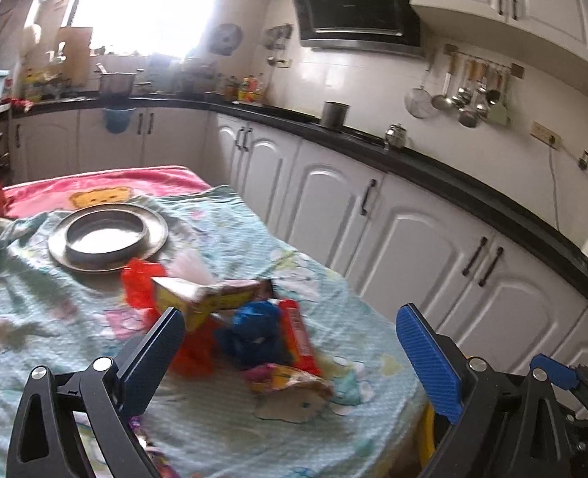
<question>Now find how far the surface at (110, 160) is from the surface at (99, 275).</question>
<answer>approx 1.298 m</answer>
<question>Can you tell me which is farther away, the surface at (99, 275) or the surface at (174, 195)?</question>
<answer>Probably the surface at (174, 195).</answer>
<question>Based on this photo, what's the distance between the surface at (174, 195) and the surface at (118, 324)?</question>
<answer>I'd say 0.333 m.</answer>
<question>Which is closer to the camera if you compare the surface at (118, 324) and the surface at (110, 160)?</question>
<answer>Looks like the surface at (118, 324).</answer>
